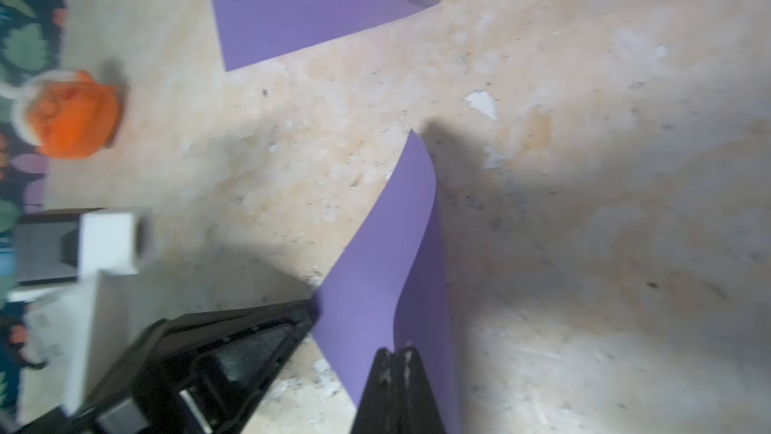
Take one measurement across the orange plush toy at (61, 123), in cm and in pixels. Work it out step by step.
True size ≈ 9.4 cm
Endpoints: (50, 71), (70, 159)
Apparent size = √((70 − 50)² + (159 − 71)²) = 90 px
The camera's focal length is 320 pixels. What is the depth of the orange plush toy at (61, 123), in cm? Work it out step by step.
Depth = focal length × true size ÷ apparent size = 320 × 9.4 ÷ 90 = 33.4 cm
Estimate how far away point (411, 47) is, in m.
0.198
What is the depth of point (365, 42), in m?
0.216
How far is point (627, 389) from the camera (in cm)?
13.2
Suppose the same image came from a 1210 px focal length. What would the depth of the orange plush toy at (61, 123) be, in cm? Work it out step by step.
Depth = focal length × true size ÷ apparent size = 1210 × 9.4 ÷ 90 = 126.4 cm
